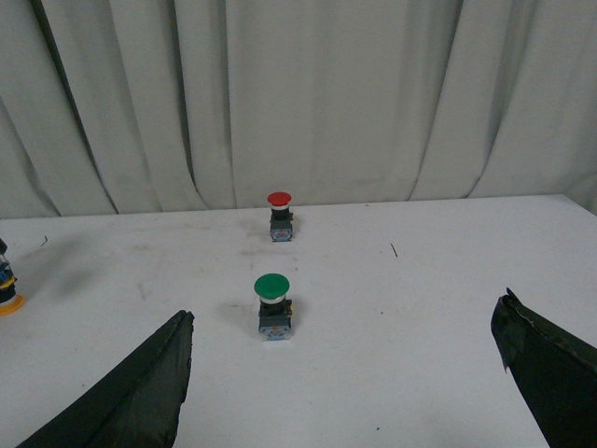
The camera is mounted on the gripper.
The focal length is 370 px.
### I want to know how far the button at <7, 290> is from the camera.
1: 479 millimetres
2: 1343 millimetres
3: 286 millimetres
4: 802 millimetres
1

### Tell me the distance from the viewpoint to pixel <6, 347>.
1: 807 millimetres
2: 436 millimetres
2

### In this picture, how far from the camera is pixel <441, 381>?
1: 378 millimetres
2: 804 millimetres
1

